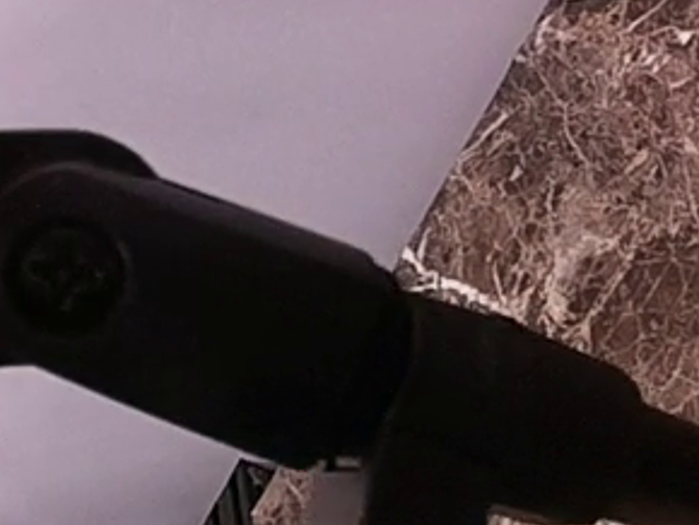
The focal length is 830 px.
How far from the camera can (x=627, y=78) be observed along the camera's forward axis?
1.053ft

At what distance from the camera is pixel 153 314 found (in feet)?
0.232

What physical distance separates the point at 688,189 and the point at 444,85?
0.220 m

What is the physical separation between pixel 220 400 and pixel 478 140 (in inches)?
14.28

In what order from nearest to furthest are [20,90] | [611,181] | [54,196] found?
1. [54,196]
2. [611,181]
3. [20,90]

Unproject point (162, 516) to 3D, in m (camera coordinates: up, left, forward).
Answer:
(-0.177, 0.131, 0.550)

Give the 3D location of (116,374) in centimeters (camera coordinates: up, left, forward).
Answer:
(-1.0, 2.1, 7.1)

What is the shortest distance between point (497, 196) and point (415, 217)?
114 millimetres

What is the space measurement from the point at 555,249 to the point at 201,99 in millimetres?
221

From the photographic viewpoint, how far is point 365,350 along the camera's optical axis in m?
0.078

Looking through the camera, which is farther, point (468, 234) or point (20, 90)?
point (20, 90)

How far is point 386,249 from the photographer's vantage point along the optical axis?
1.620 feet

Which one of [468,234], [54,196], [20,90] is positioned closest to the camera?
[54,196]

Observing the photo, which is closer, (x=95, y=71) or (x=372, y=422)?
(x=372, y=422)

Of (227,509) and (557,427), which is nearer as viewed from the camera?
(557,427)

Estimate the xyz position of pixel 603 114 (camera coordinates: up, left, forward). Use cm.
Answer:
(6.1, -10.5, 32.7)

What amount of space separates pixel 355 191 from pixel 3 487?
1.027 feet

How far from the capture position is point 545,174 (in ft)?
1.153

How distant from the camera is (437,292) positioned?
0.395m

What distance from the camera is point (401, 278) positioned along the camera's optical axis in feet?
1.441

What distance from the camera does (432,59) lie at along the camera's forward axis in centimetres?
45.6

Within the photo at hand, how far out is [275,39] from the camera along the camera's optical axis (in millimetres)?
439

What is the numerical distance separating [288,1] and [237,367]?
0.389 m
